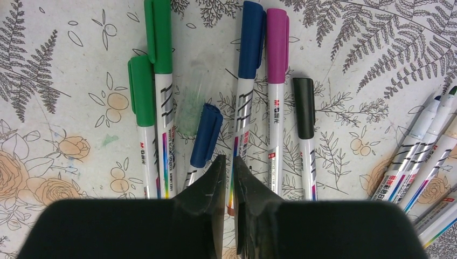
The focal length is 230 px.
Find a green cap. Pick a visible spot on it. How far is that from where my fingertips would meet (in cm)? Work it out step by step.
Where the fingertips would meet: at (229, 160), depth ≈ 14.9 cm
Green cap: at (156, 32), depth ≈ 12.6 cm
Forward = object depth - fingertip depth = 12.6 - 14.9 = -2.3 cm
Right of the fingertips ≈ -4.0 cm
Down from the fingertips ≈ -7.3 cm
Distance = √(forward² + right² + down²) = √((-2.3)² + (-4.0)² + (-7.3)²) = 8.6 cm
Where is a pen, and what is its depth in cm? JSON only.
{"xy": [157, 13], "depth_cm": 12.3}
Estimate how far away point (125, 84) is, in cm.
14.3
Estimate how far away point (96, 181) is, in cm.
16.2
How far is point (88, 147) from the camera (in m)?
0.153
